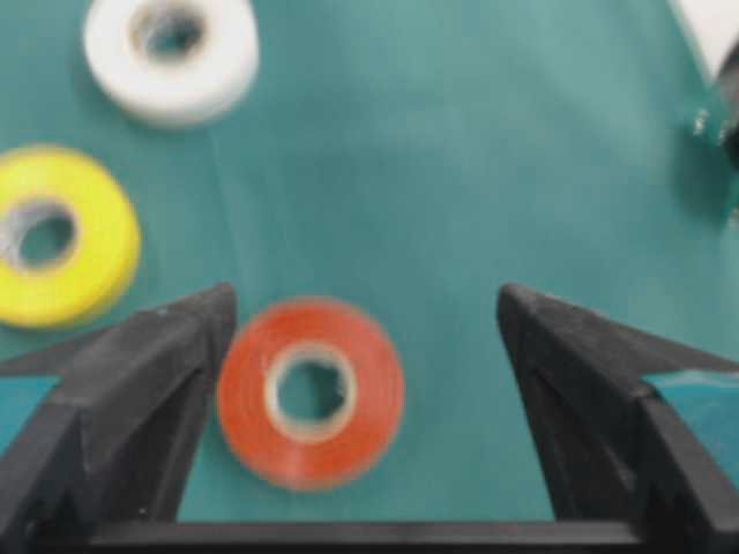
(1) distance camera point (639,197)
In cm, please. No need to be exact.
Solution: Maybe 34 cm.
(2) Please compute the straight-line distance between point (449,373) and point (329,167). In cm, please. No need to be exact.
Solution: approx 11 cm
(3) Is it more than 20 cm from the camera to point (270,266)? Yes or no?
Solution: Yes.
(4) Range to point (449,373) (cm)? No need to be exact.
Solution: Approximately 32 cm.
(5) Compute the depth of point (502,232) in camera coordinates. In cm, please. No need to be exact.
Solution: It's roughly 33 cm from the lens.
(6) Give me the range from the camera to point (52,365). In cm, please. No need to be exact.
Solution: Roughly 11 cm.
